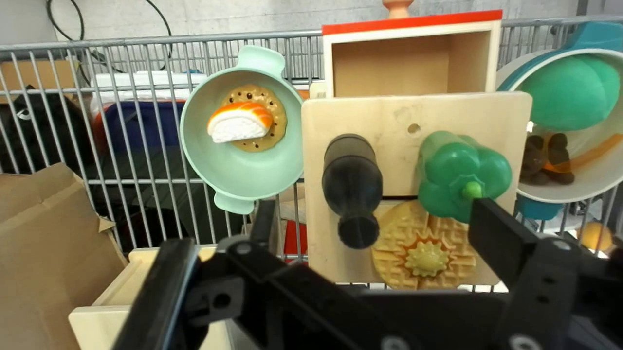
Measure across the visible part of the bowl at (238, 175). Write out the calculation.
Actual size ≈ 11.8 cm
Edge pixels: (213, 74), (286, 188)
Apparent size = sqrt((286 - 213)^2 + (188 - 74)^2) = 135 px
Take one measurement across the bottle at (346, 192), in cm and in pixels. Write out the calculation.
Actual size ≈ 3.1 cm
Edge pixels: (322, 192), (382, 192)
Apparent size = 382 - 322 = 60 px
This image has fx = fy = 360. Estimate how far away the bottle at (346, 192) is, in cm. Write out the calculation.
Distance = focal length * actual size / apparent size = 360 * 3.1 / 60 = 18.6 cm
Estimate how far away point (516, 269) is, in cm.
12.7
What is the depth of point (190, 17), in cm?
101.0
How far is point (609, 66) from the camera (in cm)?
26.7
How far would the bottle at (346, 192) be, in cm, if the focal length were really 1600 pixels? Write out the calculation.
Distance = focal length * actual size / apparent size = 1600 * 3.1 / 60 = 82.7 cm
